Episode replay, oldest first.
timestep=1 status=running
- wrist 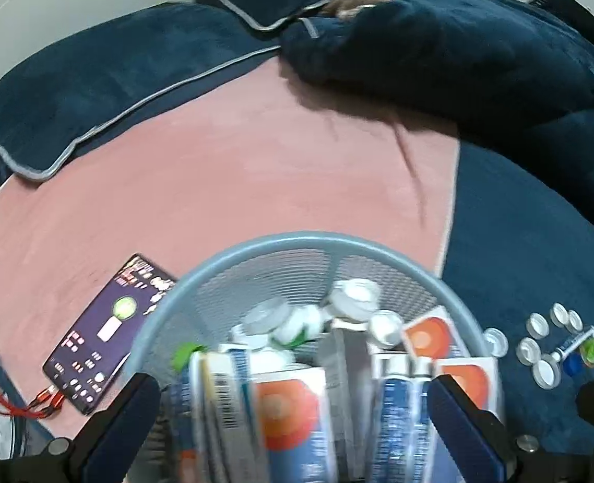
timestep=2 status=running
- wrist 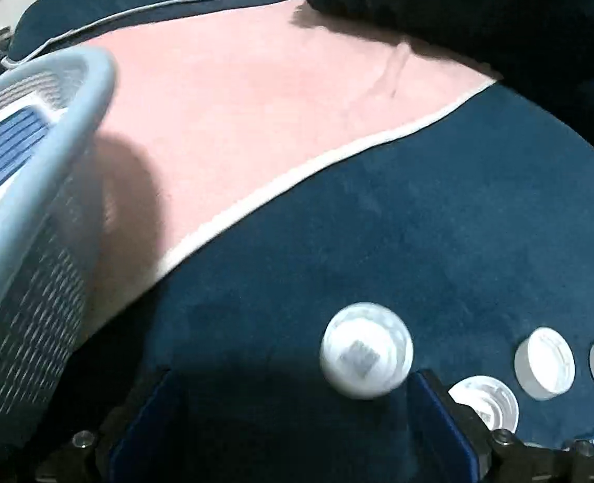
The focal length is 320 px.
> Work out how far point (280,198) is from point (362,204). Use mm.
41
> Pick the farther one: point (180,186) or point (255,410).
point (180,186)
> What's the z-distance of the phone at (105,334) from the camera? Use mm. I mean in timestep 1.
247
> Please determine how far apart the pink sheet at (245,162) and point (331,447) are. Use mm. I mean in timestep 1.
361
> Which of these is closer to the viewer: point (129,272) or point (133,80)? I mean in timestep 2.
point (129,272)
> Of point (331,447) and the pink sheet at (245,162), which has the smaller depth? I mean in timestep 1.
point (331,447)
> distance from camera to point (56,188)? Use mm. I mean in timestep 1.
330
